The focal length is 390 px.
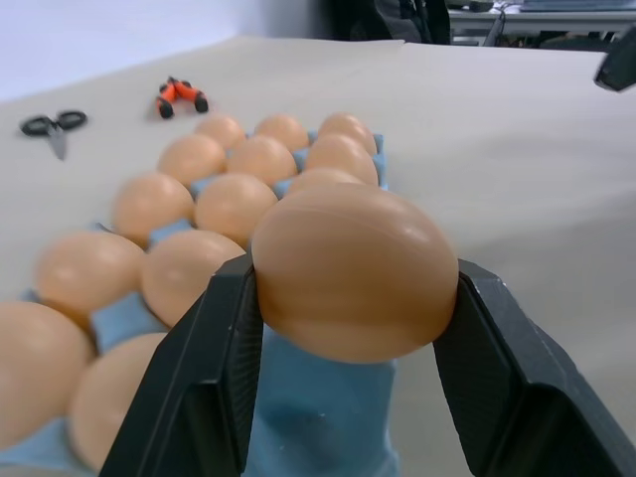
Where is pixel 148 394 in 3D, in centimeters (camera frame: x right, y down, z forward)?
(-2.7, 2.5, 6.2)

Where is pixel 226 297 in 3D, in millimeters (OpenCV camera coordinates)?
(-18, 11, 76)

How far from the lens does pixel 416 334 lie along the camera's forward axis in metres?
0.081

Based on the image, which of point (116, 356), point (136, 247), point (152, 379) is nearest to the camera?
point (152, 379)

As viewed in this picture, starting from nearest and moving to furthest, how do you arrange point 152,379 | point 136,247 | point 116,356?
point 152,379
point 116,356
point 136,247

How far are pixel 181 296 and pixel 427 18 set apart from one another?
1.215 meters

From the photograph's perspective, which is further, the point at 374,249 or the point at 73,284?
the point at 73,284

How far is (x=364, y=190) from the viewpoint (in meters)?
0.086

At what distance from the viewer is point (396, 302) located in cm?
7.8

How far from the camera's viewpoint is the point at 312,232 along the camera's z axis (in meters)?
0.081

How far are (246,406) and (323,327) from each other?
0.022 meters

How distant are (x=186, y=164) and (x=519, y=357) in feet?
0.676

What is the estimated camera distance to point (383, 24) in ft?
3.114

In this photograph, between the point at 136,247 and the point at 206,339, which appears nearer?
the point at 206,339

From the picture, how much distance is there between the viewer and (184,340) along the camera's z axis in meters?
0.068

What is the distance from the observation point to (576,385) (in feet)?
0.203

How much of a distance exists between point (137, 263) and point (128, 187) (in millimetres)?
54

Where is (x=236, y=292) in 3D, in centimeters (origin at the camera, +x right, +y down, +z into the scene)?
(-1.6, 1.0, 7.7)

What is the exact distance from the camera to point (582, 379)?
0.063 metres

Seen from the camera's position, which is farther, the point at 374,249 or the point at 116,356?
the point at 116,356

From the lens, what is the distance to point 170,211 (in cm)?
19.1

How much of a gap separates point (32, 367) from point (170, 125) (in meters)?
0.352

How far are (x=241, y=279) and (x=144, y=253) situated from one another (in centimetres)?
10.5
